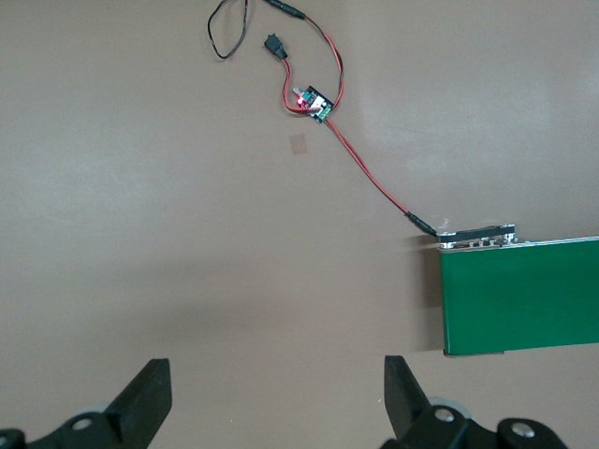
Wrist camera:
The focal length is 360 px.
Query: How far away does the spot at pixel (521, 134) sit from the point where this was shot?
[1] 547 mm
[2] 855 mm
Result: [1] 547 mm
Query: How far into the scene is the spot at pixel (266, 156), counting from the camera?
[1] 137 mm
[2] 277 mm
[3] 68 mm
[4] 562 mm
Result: [4] 562 mm
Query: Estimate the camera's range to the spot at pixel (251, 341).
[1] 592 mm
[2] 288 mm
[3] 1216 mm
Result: [1] 592 mm
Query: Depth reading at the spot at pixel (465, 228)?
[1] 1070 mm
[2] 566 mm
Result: [2] 566 mm
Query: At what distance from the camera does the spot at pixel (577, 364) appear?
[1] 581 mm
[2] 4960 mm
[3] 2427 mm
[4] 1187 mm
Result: [1] 581 mm
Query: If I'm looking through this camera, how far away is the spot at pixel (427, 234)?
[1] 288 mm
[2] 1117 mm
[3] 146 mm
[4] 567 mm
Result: [4] 567 mm
